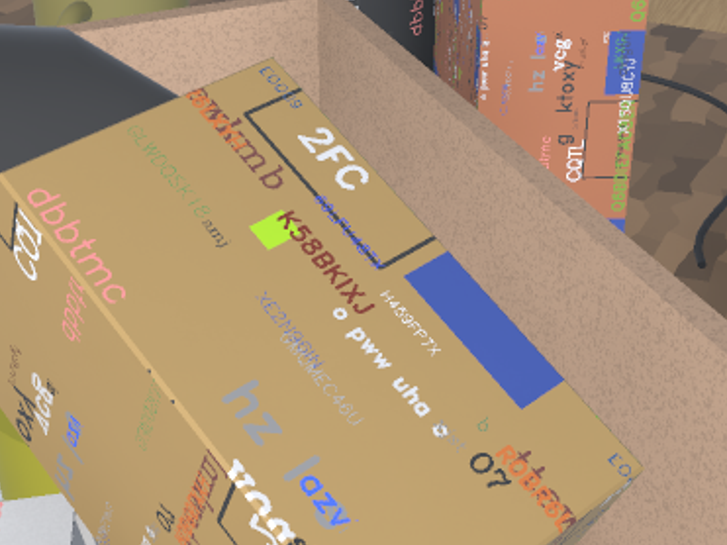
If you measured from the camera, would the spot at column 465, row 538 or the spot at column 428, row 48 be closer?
spot at column 465, row 538

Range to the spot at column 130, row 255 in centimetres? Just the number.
24.8

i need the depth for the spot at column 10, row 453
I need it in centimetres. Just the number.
38.5

